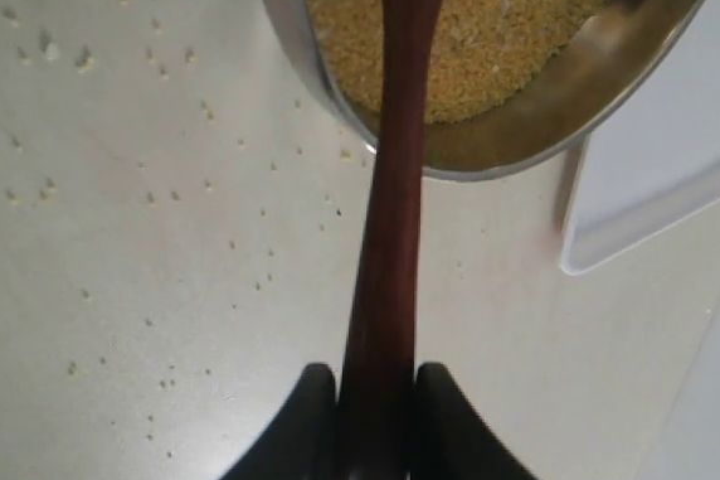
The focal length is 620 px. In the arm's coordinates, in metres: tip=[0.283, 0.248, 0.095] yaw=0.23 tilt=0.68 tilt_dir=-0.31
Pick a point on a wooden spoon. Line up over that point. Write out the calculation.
Wooden spoon: pixel (394, 158)
Where the gripper would land: (176, 167)
Gap right in the picture: about 0.015 m
Gap up in the picture: about 0.042 m
Picture right, in the arm's axes = (cos(yaw), sin(yaw)) = (cos(0.23), sin(0.23)) = (0.974, 0.228)
Picture up, in the arm's axes = (-sin(yaw), cos(yaw)) = (-0.228, 0.974)
Move = gap right * picture right + gap up * picture up = 0.015 * (0.974, 0.228) + 0.042 * (-0.228, 0.974) = (0.005, 0.044) m
New position = tip + move = (0.283, 0.248) + (0.005, 0.044) = (0.288, 0.292) m
Distance to move = sqrt(0.005^2 + 0.044^2) = 0.044 m
Already lined up (within 0.02 m)? 0.044 >= 0.02, so no
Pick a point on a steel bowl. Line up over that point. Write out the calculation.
Steel bowl: pixel (569, 108)
Where the gripper would land: (176, 167)
Gap right in the picture: about 0.098 m
Gap up in the picture: about 0.018 m
Picture right, in the arm's axes = (cos(yaw), sin(yaw)) = (cos(0.23), sin(0.23)) = (0.974, 0.228)
Picture up, in the arm's axes = (-sin(yaw), cos(yaw)) = (-0.228, 0.974)
Move = gap right * picture right + gap up * picture up = 0.098 * (0.974, 0.228) + 0.018 * (-0.228, 0.974) = (0.091, 0.040) m
New position = tip + move = (0.283, 0.248) + (0.091, 0.040) = (0.374, 0.288) m
Distance to move = sqrt(0.091^2 + 0.040^2) = 0.099 m
Already lined up (within 0.02 m)? 0.099 >= 0.02, so no
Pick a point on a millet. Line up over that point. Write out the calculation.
Millet: pixel (506, 45)
Where the gripper would land: (176, 167)
Gap right in the picture: about 0.085 m
Gap up in the picture: about 0.035 m
Picture right, in the arm's axes = (cos(yaw), sin(yaw)) = (cos(0.23), sin(0.23)) = (0.974, 0.228)
Picture up, in the arm's axes = (-sin(yaw), cos(yaw)) = (-0.228, 0.974)
Move = gap right * picture right + gap up * picture up = 0.085 * (0.974, 0.228) + 0.035 * (-0.228, 0.974) = (0.075, 0.053) m
New position = tip + move = (0.283, 0.248) + (0.075, 0.053) = (0.358, 0.301) m
Distance to move = sqrt(0.075^2 + 0.053^2) = 0.092 m
Already lined up (within 0.02 m)? 0.092 >= 0.02, so no
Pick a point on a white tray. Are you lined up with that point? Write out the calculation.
White tray: pixel (658, 208)
Where the gripper would land: (176, 167)
Gap right in the picture: about 0.285 m
Gap up in the picture: about -0.122 m
Picture right, in the arm's axes = (cos(yaw), sin(yaw)) = (cos(0.23), sin(0.23)) = (0.974, 0.228)
Picture up, in the arm's axes = (-sin(yaw), cos(yaw)) = (-0.228, 0.974)
Move = gap right * picture right + gap up * picture up = 0.285 * (0.974, 0.228) + (-0.122) * (-0.228, 0.974) = (0.305, -0.054) m
New position = tip + move = (0.283, 0.248) + (0.305, -0.054) = (0.588, 0.194) m
Distance to move = sqrt(0.305^2 + (-0.054)^2) = 0.310 m
Lined up (within 0.02 m)? 0.310 >= 0.02, so no
